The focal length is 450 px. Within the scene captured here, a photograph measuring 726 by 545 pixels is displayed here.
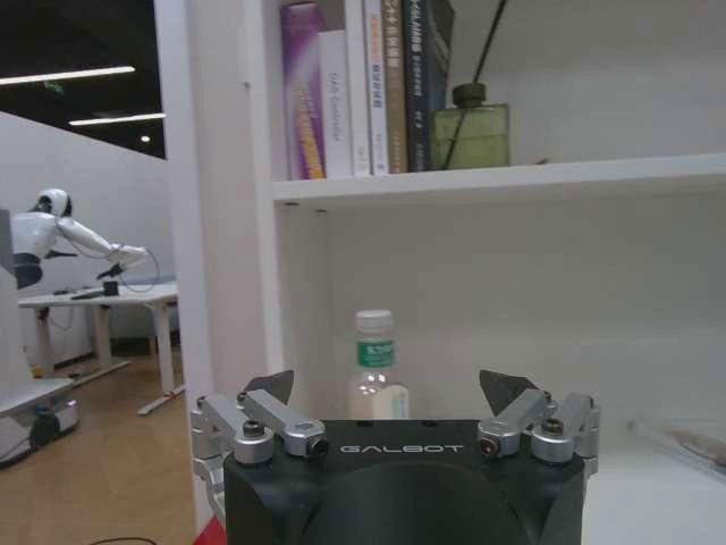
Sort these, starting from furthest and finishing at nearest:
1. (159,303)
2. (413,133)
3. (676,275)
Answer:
(159,303) → (676,275) → (413,133)

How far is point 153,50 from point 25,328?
11.687ft

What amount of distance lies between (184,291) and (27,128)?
399.9cm

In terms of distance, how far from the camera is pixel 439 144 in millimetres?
533

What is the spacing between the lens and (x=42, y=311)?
301.4 centimetres

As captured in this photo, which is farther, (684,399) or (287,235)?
(684,399)

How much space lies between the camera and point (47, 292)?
137.94 inches

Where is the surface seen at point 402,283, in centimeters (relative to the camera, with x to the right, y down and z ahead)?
(6.0, 0.8, 67.6)

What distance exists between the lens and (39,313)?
2989 mm

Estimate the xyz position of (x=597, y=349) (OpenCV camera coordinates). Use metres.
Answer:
(0.344, 0.104, 0.647)

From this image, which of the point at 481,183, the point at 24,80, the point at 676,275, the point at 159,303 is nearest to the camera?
the point at 481,183

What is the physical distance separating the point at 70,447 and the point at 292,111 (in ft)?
8.26

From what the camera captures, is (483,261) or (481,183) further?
(483,261)

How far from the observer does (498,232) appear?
64.9cm

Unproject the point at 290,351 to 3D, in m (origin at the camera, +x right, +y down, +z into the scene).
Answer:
(-0.079, 0.081, 0.490)

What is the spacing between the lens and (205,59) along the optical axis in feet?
2.29

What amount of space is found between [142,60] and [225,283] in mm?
5960

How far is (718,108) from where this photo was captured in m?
0.60

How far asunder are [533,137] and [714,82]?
24.0 centimetres

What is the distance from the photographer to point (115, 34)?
4.83 m

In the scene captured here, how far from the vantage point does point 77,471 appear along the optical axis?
2.04 metres

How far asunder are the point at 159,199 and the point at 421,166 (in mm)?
5138

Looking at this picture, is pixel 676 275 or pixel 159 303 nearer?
pixel 676 275
